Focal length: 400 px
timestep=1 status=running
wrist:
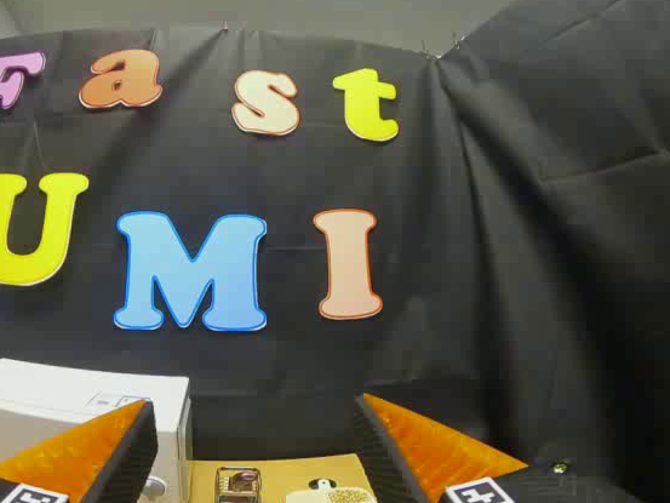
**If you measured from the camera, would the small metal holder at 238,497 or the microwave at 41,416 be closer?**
It looks like the microwave is nearer.

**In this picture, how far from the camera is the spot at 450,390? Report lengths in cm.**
It's roughly 92.1 cm from the lens.

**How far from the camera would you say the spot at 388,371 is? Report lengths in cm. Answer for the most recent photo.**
Looks like 91.7 cm.

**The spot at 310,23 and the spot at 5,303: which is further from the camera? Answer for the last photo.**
Farther: the spot at 310,23

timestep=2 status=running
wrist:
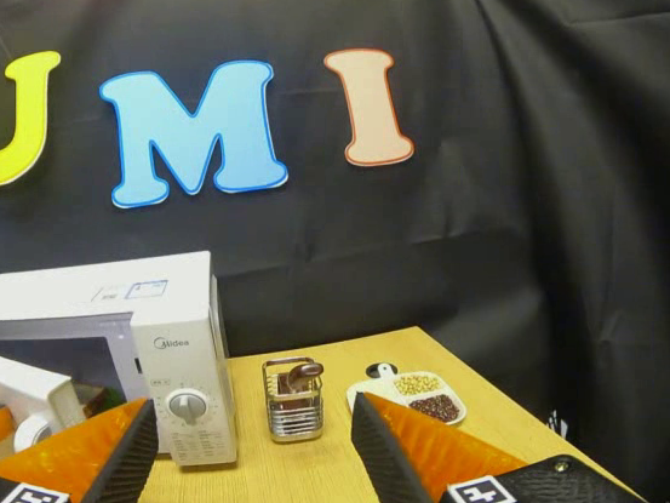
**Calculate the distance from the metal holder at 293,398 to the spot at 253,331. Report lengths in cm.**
About 32.6 cm, straight-line.

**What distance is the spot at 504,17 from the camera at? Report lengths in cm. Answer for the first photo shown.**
Around 86.9 cm.

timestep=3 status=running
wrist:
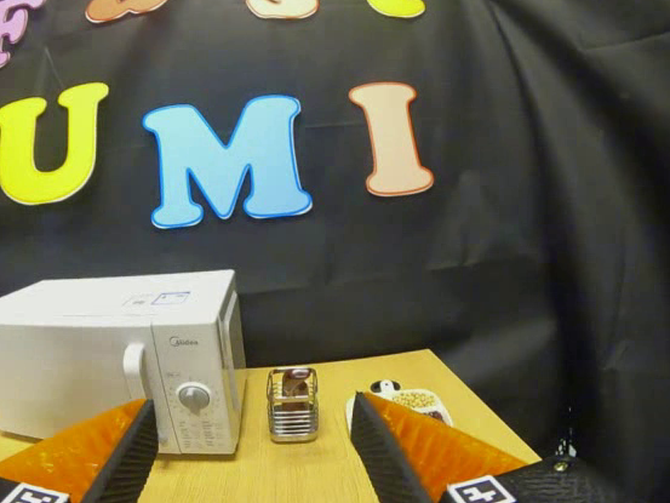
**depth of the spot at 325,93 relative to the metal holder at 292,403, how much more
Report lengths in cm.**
Depth difference is 31.5 cm.

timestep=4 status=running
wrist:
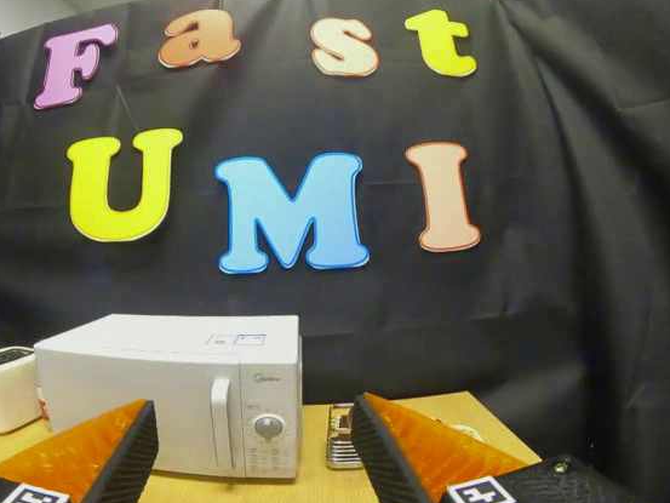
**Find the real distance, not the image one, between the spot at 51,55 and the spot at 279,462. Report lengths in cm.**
The distance is about 135.4 cm.

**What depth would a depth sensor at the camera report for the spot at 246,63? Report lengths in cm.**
Maybe 90.5 cm.

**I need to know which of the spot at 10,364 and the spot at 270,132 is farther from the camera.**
The spot at 270,132 is more distant.

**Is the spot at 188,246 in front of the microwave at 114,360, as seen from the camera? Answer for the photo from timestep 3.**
no

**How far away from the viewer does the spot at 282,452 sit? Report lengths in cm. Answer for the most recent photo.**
Close to 48.0 cm.

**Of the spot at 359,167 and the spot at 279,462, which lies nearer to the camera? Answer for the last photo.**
The spot at 279,462 sits closer.

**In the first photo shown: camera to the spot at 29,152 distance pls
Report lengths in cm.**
Roughly 71.8 cm.

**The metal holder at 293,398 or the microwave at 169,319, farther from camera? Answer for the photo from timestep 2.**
I'd go with the metal holder.

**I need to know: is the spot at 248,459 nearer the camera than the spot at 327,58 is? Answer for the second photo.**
yes

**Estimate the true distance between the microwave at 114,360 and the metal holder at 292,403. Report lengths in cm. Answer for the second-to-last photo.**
That's roughly 25.1 cm.

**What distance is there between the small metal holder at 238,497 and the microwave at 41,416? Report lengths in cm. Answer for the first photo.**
Looks like 33.5 cm.

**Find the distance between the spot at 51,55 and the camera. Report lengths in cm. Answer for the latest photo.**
Close to 82.1 cm.

